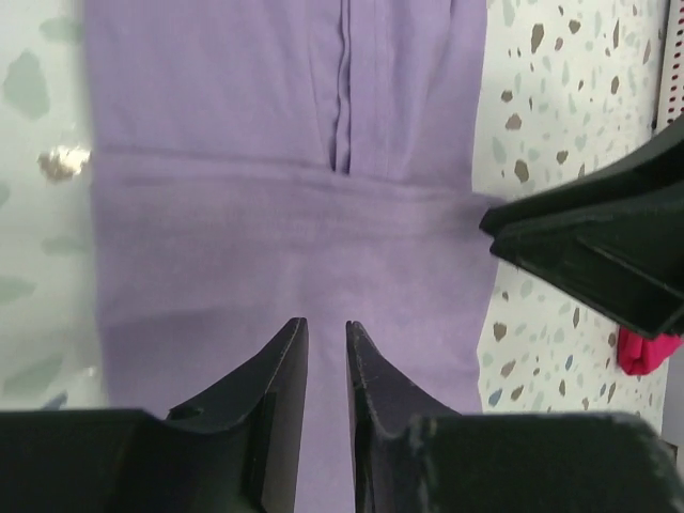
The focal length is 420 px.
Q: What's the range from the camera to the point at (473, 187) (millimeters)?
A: I'd estimate 293 mm.
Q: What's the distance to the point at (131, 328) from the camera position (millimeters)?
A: The camera is 169 mm from the point at (131, 328).
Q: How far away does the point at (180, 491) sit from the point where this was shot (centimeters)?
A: Looks like 4.0 cm.
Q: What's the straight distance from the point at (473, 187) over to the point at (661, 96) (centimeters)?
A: Best guess: 32.3 cm.
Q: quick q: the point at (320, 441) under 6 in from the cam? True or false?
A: false
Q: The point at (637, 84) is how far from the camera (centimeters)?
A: About 42.8 cm.
